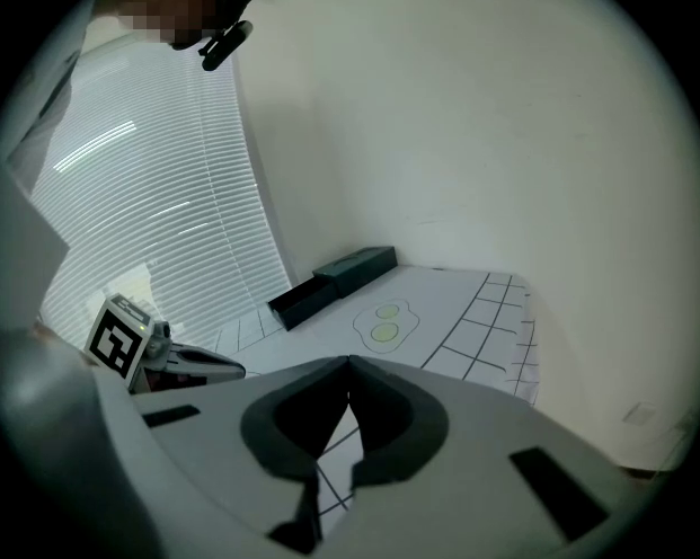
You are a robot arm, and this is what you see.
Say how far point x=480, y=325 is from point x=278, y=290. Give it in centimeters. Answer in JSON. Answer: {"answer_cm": 61}
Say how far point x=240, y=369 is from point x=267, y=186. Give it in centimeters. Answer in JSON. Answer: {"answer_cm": 56}
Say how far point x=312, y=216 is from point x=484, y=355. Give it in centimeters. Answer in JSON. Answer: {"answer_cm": 63}
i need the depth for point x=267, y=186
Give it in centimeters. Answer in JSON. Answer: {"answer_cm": 51}
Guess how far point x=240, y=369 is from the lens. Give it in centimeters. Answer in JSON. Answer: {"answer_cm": 19}
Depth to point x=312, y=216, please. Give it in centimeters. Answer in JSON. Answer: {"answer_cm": 61}
